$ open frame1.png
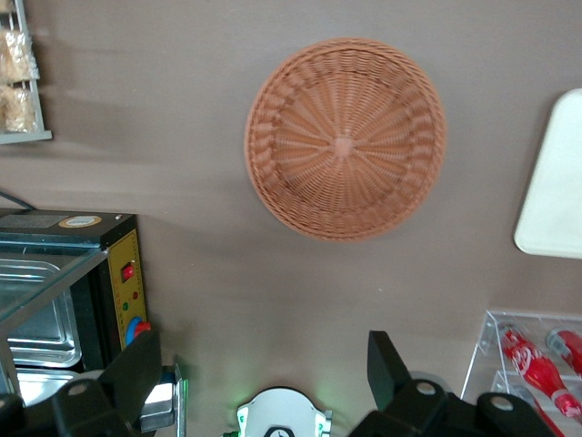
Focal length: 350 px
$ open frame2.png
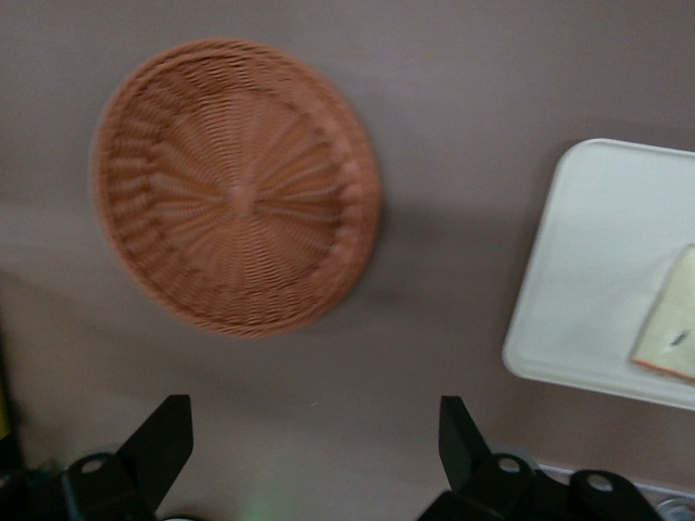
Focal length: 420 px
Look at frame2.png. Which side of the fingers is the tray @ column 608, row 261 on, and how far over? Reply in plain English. The off-center distance of the tray @ column 608, row 261 from the gripper centerline is 0.282m to the right.
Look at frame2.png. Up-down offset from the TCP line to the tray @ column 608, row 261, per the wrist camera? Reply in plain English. Looking through the wrist camera, the vertical separation between the gripper's forward line and the tray @ column 608, row 261 is 0.011m up.
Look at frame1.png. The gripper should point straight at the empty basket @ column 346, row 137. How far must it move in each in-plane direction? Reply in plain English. To aim the arm at the empty basket @ column 346, row 137, jog it 0.099m to the right and 0.121m up.
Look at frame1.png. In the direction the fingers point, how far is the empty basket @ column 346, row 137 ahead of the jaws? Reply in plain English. Depth-wise, along the approach, the empty basket @ column 346, row 137 lies in front of the fingers by 0.416m.
